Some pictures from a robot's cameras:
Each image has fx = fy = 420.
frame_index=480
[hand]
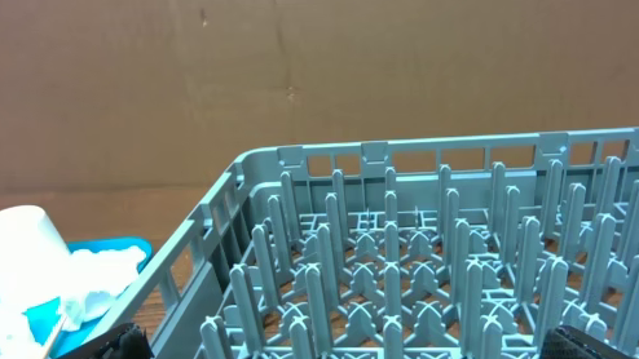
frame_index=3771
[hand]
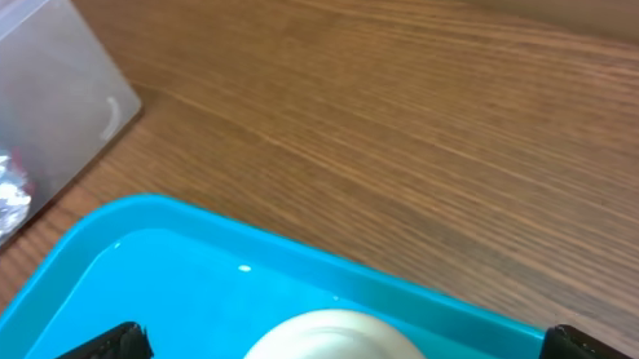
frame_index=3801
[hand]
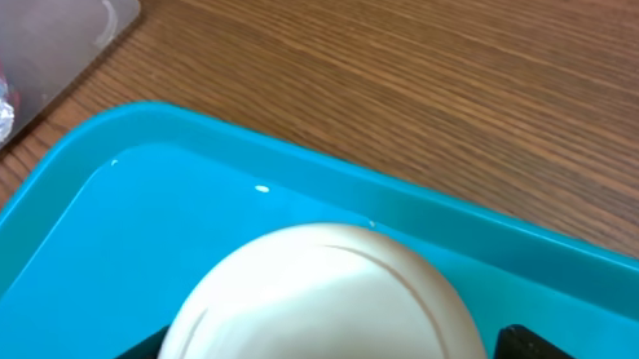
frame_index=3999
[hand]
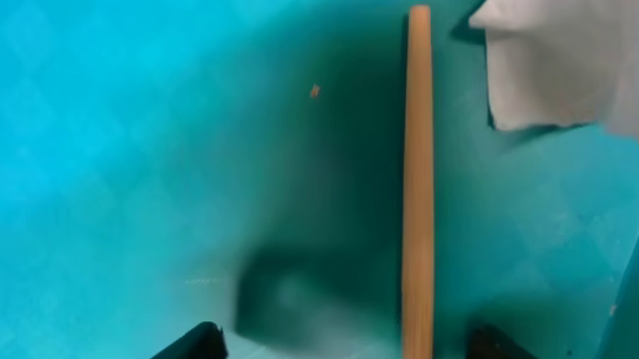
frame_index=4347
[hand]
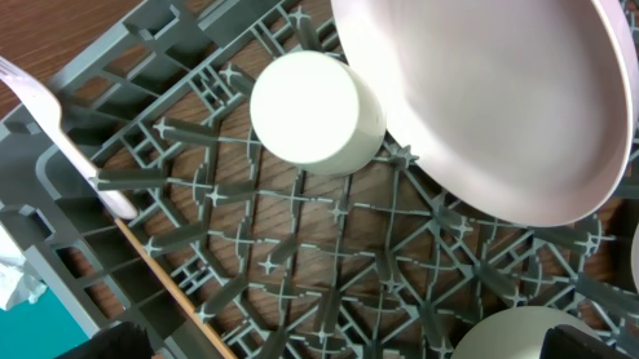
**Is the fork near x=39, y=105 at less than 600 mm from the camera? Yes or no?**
yes

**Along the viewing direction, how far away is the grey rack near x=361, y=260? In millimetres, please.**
338

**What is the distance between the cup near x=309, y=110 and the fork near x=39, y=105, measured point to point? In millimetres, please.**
165

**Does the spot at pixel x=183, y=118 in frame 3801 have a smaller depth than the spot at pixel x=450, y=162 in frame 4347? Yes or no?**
yes

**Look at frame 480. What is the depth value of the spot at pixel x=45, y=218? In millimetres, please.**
427

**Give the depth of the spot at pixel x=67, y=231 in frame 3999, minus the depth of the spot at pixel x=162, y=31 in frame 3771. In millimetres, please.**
-242

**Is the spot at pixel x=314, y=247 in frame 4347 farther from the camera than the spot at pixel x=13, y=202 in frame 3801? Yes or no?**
yes

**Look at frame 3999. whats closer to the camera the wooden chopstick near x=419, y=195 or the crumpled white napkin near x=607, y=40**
crumpled white napkin

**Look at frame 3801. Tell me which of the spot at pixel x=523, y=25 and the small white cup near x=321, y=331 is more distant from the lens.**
spot at pixel x=523, y=25

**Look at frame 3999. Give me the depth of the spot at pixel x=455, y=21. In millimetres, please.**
84

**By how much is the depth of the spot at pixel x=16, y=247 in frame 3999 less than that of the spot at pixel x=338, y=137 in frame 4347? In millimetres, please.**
96

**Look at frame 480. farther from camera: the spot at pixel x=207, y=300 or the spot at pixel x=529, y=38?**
spot at pixel x=529, y=38

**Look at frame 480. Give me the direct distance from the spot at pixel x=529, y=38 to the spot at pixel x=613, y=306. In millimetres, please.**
341

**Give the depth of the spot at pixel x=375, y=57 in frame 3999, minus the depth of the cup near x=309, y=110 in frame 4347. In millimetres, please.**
-124

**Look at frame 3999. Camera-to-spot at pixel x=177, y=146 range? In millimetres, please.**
101

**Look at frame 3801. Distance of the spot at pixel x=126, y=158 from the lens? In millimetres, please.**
209

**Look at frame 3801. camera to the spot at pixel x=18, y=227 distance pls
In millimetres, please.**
194

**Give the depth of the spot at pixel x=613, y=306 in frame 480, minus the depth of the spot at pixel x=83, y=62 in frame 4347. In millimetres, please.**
69

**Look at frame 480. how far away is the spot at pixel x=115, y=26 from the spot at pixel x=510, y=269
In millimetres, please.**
584

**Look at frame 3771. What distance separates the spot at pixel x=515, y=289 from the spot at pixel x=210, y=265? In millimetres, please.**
151

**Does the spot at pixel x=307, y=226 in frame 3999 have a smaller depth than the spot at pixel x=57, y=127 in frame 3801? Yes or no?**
yes

